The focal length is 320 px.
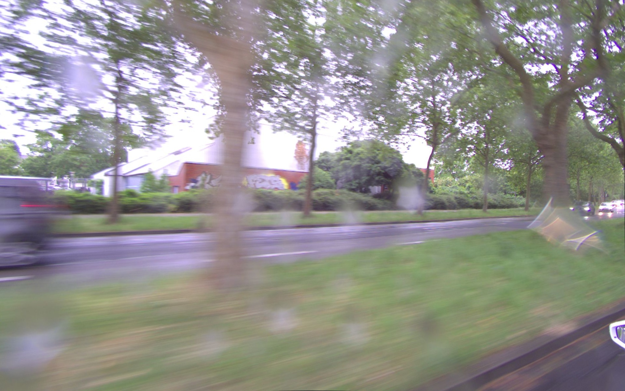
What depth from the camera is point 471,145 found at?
3754 centimetres

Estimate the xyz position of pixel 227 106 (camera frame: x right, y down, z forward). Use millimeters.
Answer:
(-1012, -1015, 3703)

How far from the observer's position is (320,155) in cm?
3934

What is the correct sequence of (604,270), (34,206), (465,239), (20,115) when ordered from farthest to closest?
(20,115)
(465,239)
(34,206)
(604,270)

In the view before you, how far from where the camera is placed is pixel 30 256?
6770 millimetres

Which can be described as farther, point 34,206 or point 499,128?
point 499,128

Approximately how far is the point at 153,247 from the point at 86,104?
1252 centimetres

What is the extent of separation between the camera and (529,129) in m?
9.85

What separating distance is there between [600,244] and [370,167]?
25.7 m

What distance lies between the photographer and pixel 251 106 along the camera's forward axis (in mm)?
3854

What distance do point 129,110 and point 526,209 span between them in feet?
125

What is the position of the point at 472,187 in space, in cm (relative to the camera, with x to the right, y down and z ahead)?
(2270, -144, 4624)

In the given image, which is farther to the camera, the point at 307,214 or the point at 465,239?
the point at 307,214

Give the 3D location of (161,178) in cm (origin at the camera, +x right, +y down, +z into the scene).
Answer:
(-1220, -153, 2553)

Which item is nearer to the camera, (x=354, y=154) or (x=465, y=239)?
(x=465, y=239)

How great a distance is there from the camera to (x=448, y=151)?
31.9 meters

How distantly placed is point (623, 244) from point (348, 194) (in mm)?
23196

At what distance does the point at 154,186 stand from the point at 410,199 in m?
25.8

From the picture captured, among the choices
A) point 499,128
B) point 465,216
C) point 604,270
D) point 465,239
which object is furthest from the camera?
point 499,128

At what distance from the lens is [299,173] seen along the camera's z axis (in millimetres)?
36057

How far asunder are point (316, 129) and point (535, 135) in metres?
12.4

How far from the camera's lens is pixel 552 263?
19.8 ft

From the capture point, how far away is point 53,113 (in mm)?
18090
